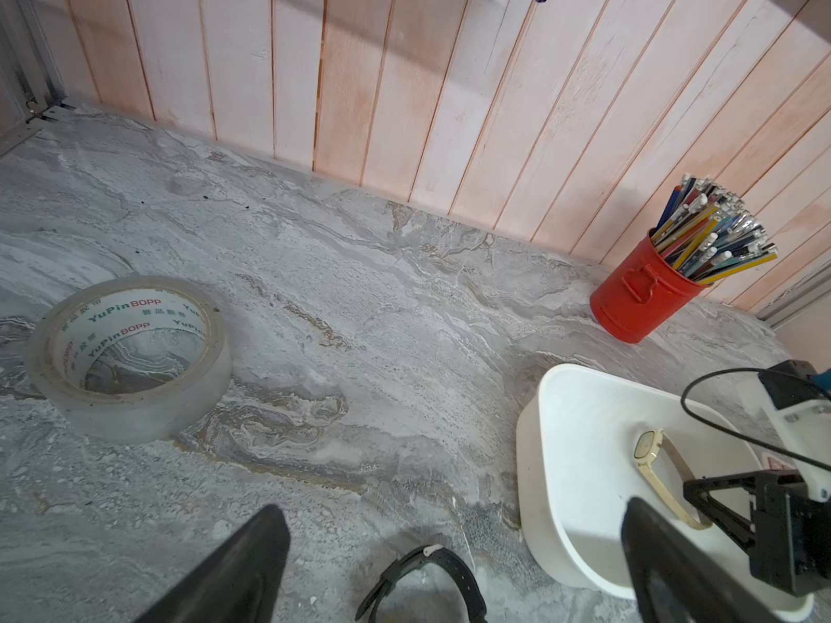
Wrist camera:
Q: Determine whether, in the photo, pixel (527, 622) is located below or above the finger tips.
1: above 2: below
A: 2
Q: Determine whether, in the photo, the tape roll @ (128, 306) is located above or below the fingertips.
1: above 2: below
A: 1
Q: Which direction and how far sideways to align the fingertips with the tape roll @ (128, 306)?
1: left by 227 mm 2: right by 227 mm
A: 1
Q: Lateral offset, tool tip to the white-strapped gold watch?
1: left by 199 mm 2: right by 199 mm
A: 2
